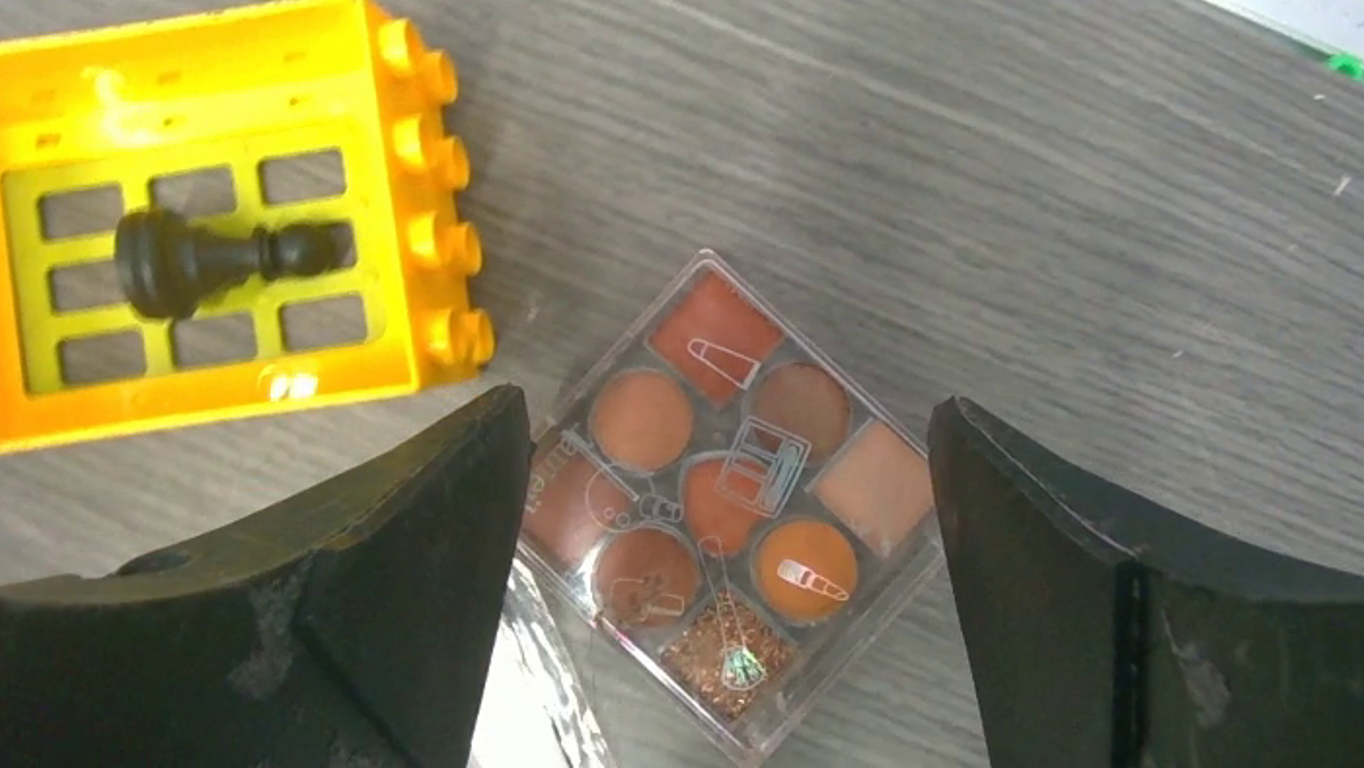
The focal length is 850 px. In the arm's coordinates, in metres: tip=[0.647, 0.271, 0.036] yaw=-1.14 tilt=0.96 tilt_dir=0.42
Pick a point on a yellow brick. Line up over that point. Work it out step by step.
Yellow brick: at (201, 223)
Spot straight below the gripper: (727, 410)
Offset right in the picture ≈ -0.100 m
Offset up in the picture ≈ 0.036 m
Picture right, in the arm's axes = (cos(yaw), sin(yaw)) = (cos(-1.14), sin(-1.14)) = (0.418, -0.909)
Picture up, in the arm's axes = (-sin(yaw), cos(yaw)) = (0.909, 0.418)
Move = offset right × picture right + offset up × picture up = -0.100 × (0.418, -0.909) + 0.036 × (0.909, 0.418) = (-0.009, 0.106) m
Goal = tip + move = (0.647, 0.271) + (-0.009, 0.106) = (0.638, 0.377) m
Distance to move = √((-0.009)² + 0.106²) = 0.106 m
Lined up before moving (within 0.02 m)? 0.106 ≥ 0.02, so no
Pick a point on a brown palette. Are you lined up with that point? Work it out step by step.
Brown palette: at (731, 486)
Spot straight below the gripper: (727, 410)
Offset right in the picture ≈ 0.001 m
Offset up in the picture ≈ -0.014 m
Picture right, in the arm's axes = (cos(yaw), sin(yaw)) = (cos(-1.14), sin(-1.14)) = (0.418, -0.909)
Picture up, in the arm's axes = (-sin(yaw), cos(yaw)) = (0.909, 0.418)
Move = offset right × picture right + offset up × picture up = 0.001 × (0.418, -0.909) + (-0.014) × (0.909, 0.418) = (-0.012, -0.007) m
Goal = tip + move = (0.647, 0.271) + (-0.012, -0.007) = (0.635, 0.264) m
Distance to move = √((-0.012)² + (-0.007)²) = 0.014 m
Lined up (within 0.02 m)? 0.014 < 0.02, so yes
